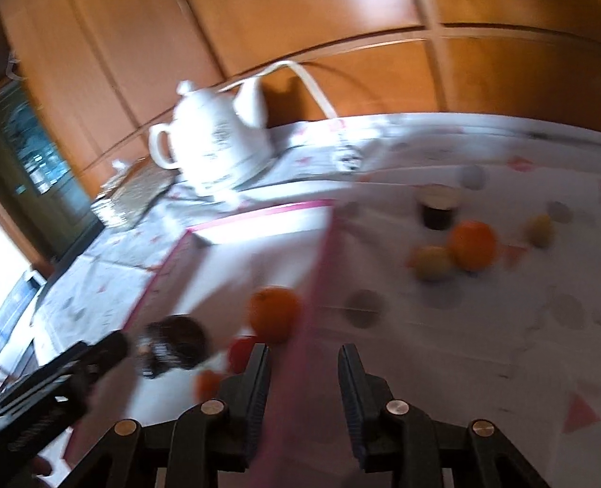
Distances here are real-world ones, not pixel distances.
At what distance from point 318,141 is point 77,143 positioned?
3.690 feet

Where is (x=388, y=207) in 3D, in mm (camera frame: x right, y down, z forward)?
(84, -37, 272)

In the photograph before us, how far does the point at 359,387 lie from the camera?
0.083 m

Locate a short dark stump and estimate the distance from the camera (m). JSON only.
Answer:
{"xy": [438, 207], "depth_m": 0.221}

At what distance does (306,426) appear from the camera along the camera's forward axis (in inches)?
5.75

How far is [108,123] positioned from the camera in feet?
2.434

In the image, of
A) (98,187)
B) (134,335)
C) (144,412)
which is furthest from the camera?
(98,187)

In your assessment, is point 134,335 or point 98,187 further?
point 98,187

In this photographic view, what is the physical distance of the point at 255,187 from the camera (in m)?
0.422

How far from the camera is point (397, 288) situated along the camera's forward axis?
202mm

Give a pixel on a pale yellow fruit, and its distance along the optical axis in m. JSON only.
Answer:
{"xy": [431, 263], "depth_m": 0.190}

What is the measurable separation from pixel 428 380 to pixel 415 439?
101 mm

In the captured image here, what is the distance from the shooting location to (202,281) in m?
0.290

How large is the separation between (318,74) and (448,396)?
0.464 meters

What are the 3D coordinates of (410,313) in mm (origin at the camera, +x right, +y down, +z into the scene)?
(74, 45, 183)

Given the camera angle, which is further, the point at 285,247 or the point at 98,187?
the point at 98,187

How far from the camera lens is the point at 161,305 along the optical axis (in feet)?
0.931

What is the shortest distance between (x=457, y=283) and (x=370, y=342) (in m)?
0.078

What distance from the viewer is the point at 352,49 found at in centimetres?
36.5
